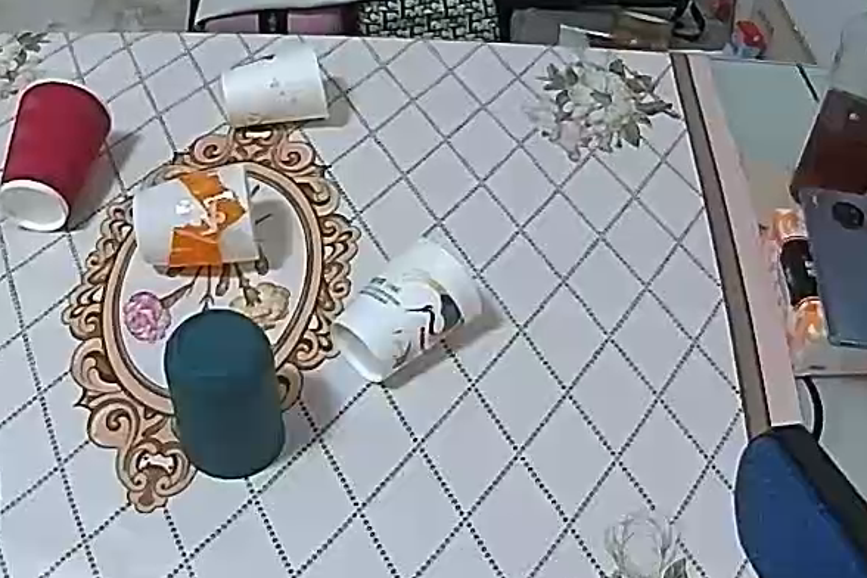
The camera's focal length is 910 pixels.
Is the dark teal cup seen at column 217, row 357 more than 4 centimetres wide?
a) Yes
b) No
a) Yes

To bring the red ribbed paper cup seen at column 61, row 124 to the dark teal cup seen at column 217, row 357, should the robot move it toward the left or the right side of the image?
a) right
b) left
a) right

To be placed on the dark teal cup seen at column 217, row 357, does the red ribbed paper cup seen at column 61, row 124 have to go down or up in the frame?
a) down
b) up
a) down

